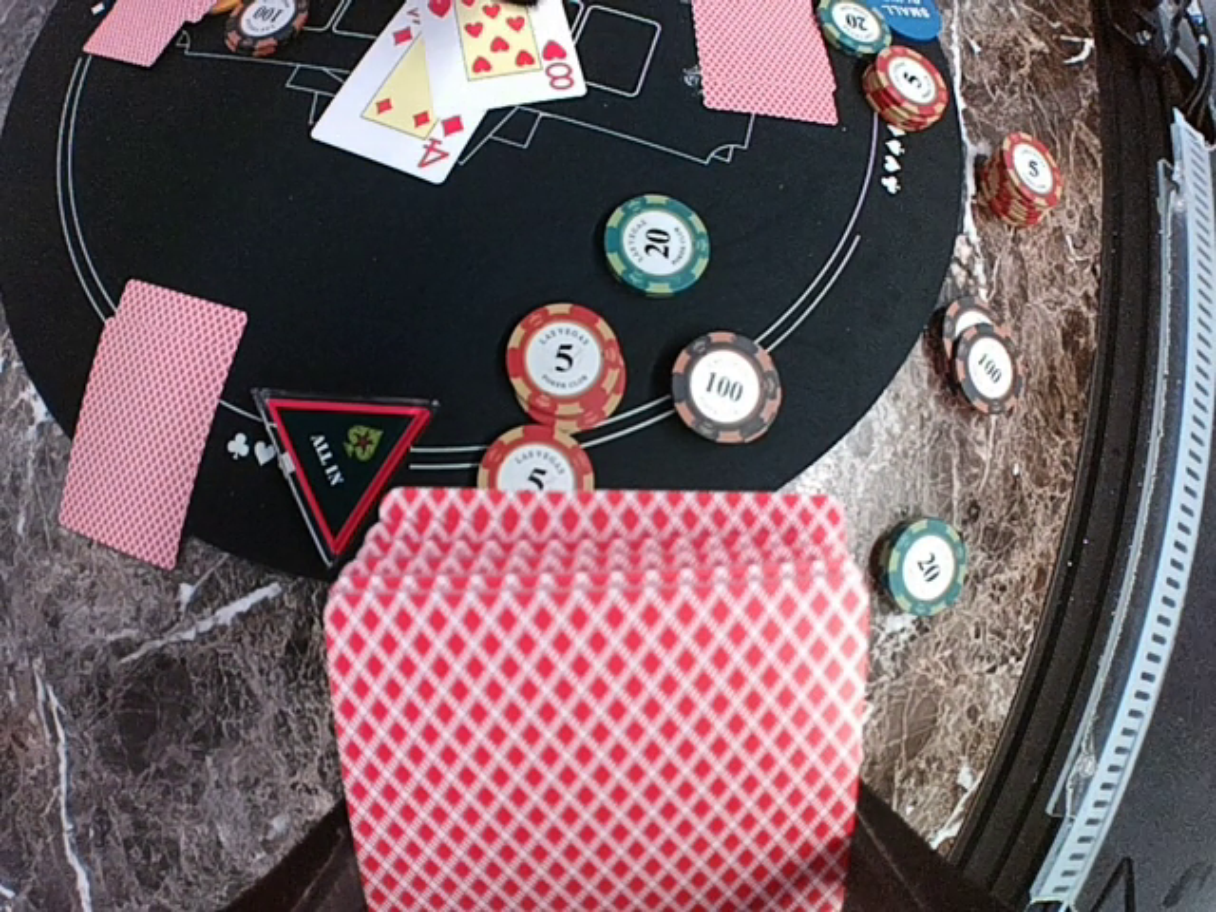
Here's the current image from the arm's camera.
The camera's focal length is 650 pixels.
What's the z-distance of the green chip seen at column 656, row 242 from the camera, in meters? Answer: Roughly 0.231 meters from the viewpoint.
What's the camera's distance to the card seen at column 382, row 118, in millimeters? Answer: Roughly 229 millimeters from the viewpoint.
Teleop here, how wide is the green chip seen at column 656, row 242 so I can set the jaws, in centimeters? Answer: Around 3.9 centimeters, I'd say.
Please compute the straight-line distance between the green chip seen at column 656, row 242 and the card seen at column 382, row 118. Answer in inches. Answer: I get 4.8 inches.
